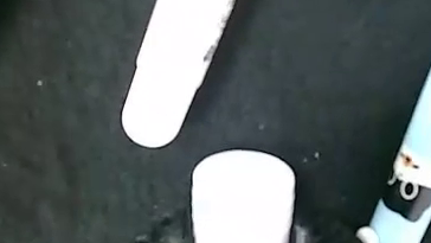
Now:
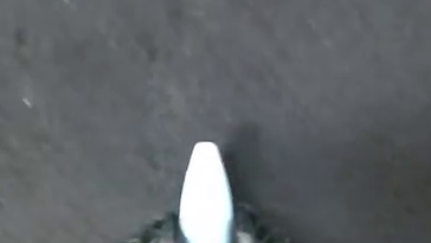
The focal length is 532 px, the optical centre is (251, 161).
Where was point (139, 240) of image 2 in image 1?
on the gripper
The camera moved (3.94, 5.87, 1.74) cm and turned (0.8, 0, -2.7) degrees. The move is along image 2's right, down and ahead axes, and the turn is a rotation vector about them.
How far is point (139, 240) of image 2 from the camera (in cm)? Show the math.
In image 1: it moves with the camera, so can't triangulate
Depth: about 11.7 cm
